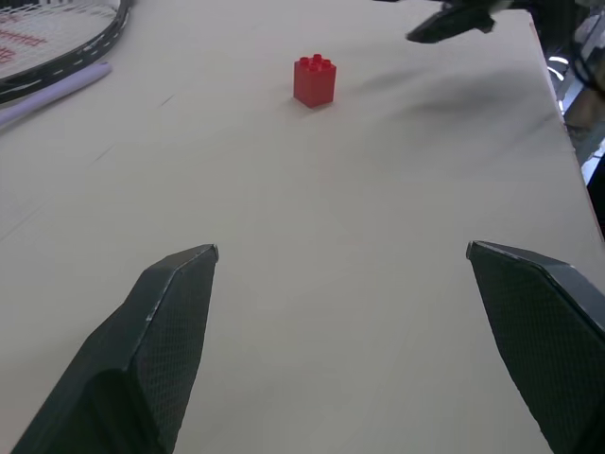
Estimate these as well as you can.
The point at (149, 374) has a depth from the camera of 2.4 inches.
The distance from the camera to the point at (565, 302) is 2.6 inches.
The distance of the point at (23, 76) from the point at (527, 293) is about 18.1 inches.
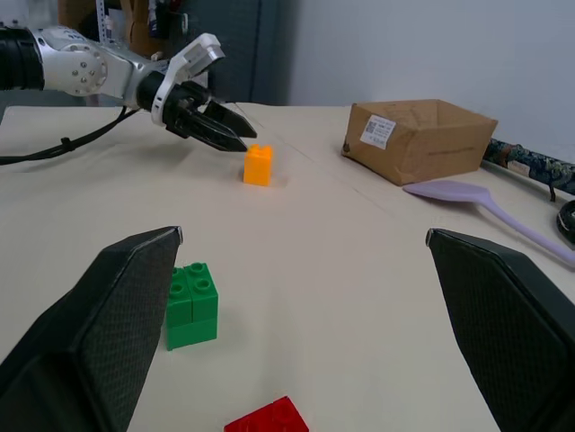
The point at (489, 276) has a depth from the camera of 2.9 inches.
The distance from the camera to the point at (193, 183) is 16.4 inches.
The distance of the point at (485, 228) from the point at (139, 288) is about 16.9 inches.
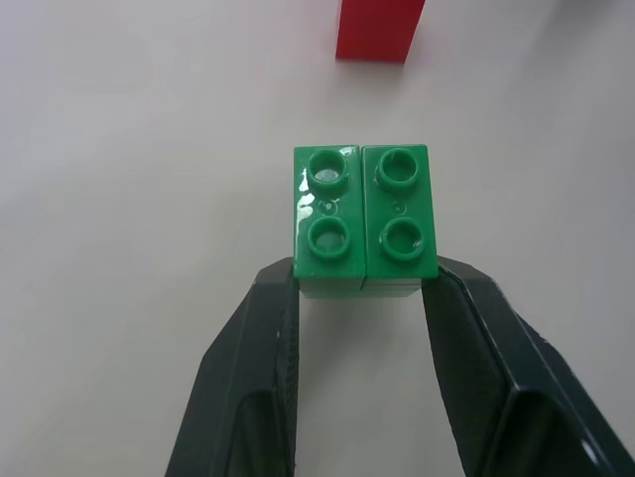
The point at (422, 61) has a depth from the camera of 6.9 inches.
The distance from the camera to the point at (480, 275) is 3.2 inches.
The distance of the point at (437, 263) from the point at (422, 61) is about 4.9 inches.
